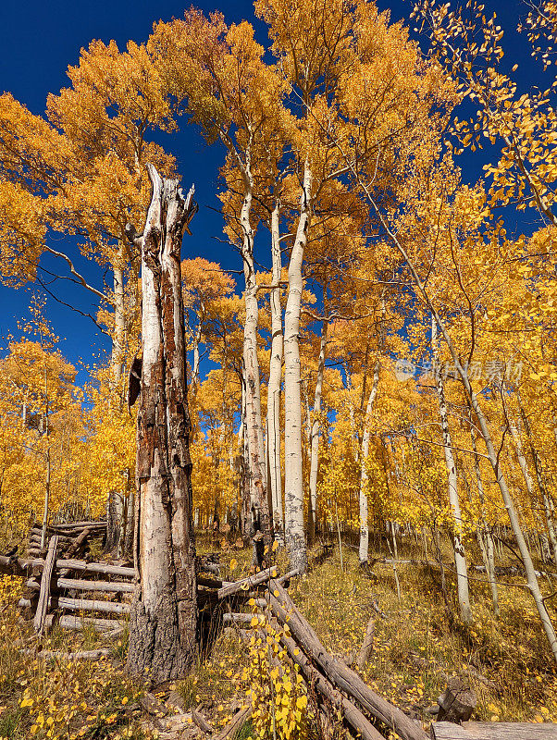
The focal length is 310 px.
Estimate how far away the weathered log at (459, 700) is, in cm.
201.2
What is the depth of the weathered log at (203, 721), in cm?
260.3
